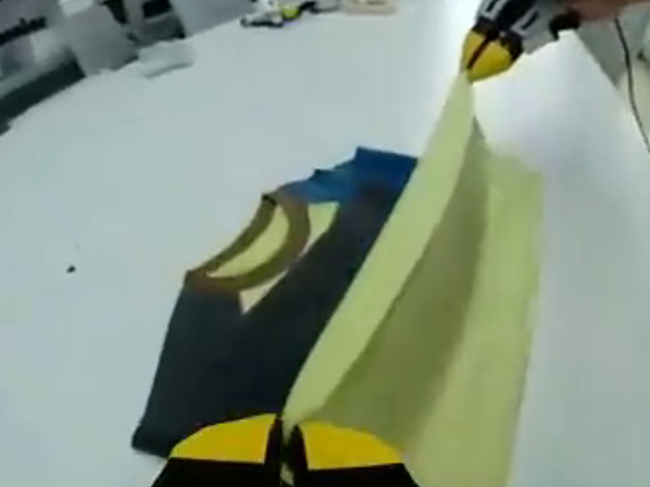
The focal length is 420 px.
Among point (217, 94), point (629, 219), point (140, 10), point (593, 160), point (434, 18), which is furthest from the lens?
point (140, 10)

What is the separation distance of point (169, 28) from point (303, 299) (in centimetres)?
251.6

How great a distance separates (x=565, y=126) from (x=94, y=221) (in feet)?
2.037

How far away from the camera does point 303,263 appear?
329 millimetres

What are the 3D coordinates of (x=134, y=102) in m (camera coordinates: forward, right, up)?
(0.705, -0.356, 0.266)

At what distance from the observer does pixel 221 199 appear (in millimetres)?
417

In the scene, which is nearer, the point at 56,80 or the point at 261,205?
the point at 261,205

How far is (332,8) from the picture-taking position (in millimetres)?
1289

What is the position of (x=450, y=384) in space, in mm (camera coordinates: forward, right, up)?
(198, 64, -71)

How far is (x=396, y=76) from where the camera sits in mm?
684

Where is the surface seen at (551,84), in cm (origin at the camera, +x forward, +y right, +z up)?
(65.6, 42.2, 28.5)

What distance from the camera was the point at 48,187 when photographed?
47.2 cm

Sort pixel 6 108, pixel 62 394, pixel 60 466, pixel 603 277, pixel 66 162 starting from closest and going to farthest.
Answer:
pixel 60 466 → pixel 62 394 → pixel 603 277 → pixel 66 162 → pixel 6 108

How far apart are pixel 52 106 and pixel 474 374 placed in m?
0.990

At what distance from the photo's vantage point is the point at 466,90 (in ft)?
1.116

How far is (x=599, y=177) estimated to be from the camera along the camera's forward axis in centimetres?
41.3

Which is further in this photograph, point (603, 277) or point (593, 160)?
point (593, 160)

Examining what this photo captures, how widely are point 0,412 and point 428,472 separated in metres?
0.288

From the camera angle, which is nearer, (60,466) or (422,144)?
(60,466)

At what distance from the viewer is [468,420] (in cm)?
18.8

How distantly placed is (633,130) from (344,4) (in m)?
1.073

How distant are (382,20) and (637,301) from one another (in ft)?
3.641

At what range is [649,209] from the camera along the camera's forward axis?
0.362m
